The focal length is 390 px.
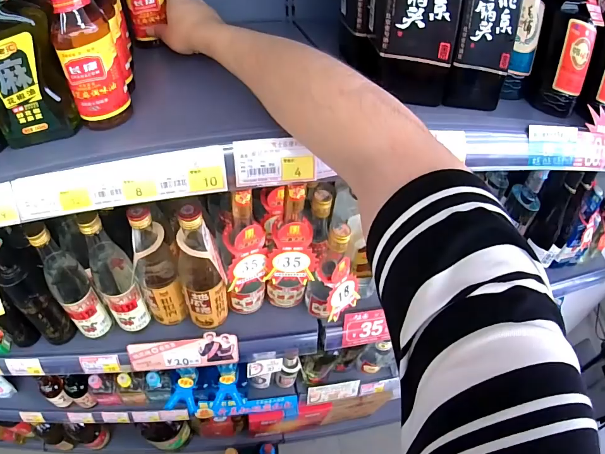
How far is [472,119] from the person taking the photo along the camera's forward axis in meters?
0.382

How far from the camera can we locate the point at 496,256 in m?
0.175

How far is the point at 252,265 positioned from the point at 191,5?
35.4 cm

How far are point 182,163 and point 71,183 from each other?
10.0cm

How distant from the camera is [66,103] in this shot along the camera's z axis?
29.8cm

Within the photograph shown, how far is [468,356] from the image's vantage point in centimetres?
15.4

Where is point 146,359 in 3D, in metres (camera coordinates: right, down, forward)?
(-0.252, 0.221, 0.580)

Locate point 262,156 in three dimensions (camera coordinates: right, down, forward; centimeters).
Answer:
(-3.3, -6.0, 33.0)

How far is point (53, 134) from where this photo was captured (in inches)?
12.11

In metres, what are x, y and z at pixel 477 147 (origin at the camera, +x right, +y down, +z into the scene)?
(0.190, -0.084, 0.376)

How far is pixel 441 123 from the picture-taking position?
0.371m

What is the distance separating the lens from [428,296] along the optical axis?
17.8 centimetres

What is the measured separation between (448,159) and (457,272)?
0.072 metres

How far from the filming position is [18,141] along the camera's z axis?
0.300 metres

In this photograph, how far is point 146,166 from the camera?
30.7 centimetres
